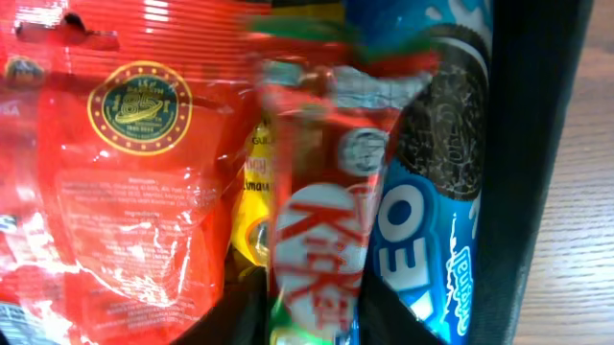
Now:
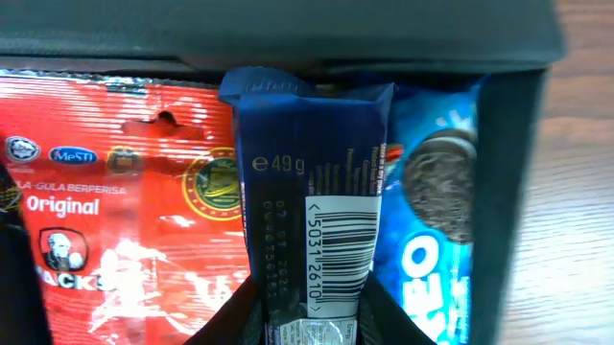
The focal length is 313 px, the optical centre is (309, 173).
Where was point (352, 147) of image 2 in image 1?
moved
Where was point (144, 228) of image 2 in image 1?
[43, 159]
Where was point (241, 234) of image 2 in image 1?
[168, 174]
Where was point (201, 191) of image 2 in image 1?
[111, 115]
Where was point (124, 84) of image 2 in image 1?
out of view
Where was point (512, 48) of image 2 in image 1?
out of view
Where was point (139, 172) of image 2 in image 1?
[39, 90]
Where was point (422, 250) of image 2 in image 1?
[405, 205]
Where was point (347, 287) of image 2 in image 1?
moved
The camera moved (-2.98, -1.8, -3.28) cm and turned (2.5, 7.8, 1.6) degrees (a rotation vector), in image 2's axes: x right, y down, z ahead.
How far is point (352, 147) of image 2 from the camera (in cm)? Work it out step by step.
Same point in image 1: it moved, so can't triangulate
Estimated depth ~ 7.0 cm
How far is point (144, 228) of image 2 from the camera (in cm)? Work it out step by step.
Same point in image 1: (43, 159)
Lens distortion: small
Without the rotation = (43, 159) rotated by (-2.5, -7.8, -1.6) degrees = (-41, 181)
Shift in x = -41 - 144 = -185 px
Pixels from centre = -41 - 309 = -350 px
Depth = (focal length * move right - pixels from centre * move ahead) / shift = (313 * (-2.98) - (-350) * (-3.28)) / (-185) = (-932.74 - 1148) / (-185) = -2080.74 / (-185) = 11.2 cm
